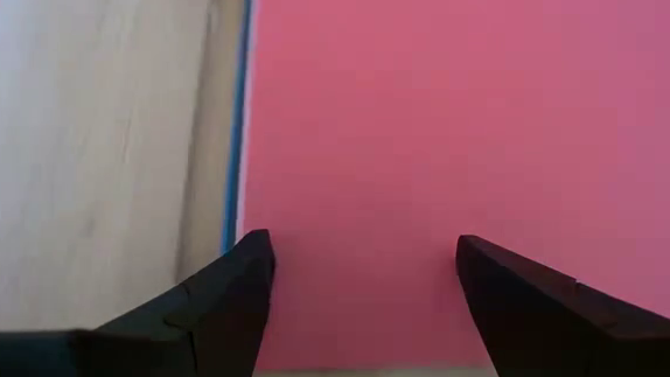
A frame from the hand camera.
Of the spot at (245, 155) and the spot at (217, 304), the one farther from the camera is the spot at (245, 155).
Of the spot at (322, 9) and the spot at (155, 201), the one farther from the camera is the spot at (322, 9).
Of the spot at (81, 72) and the spot at (553, 357), the one farther from the camera is the spot at (81, 72).
